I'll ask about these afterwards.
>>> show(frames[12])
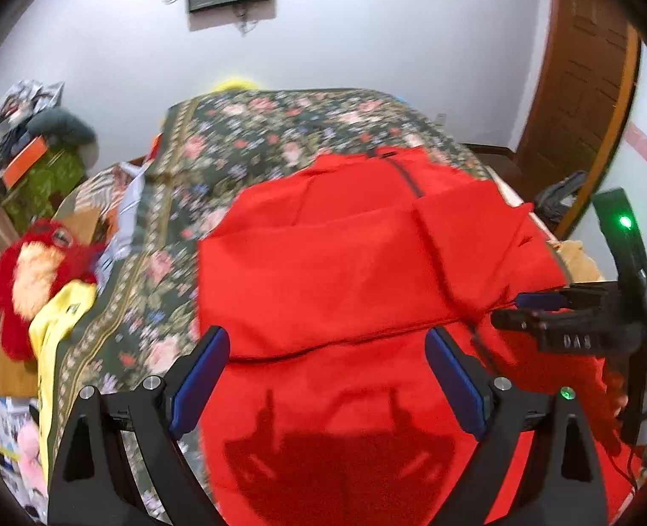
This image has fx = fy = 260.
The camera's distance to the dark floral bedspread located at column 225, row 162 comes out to 16.1 inches.
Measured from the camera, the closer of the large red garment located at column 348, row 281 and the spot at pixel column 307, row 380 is the spot at pixel column 307, row 380.
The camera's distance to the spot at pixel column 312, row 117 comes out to 20.8 inches.
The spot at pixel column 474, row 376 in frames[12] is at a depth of 2.9 inches.
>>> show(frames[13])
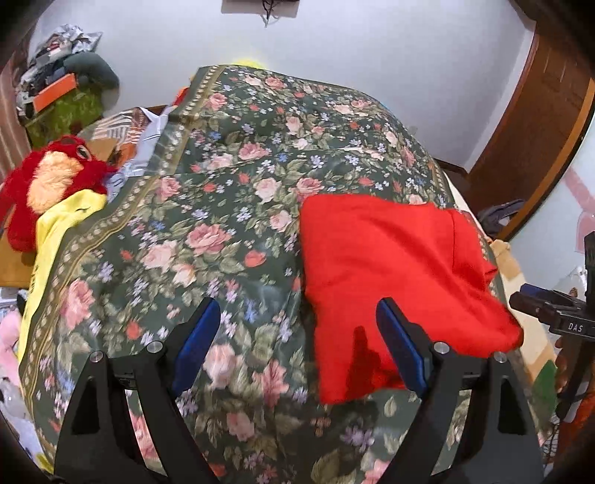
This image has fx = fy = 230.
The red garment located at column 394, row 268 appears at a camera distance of 7.3 inches.
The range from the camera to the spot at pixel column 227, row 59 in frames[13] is 37.5 inches.
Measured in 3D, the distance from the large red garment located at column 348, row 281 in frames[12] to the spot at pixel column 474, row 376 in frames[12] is 7.6 inches.
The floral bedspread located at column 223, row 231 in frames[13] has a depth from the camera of 12.6 inches.
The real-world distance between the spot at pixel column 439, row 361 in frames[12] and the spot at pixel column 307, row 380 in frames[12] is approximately 5.4 inches.
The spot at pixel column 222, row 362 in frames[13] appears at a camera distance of 7.9 inches.
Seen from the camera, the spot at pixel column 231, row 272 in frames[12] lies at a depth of 11.7 inches.
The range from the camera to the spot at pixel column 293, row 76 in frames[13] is 43.7 inches.
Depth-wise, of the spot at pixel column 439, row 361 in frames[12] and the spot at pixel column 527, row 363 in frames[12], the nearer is the spot at pixel column 439, row 361 in frames[12].
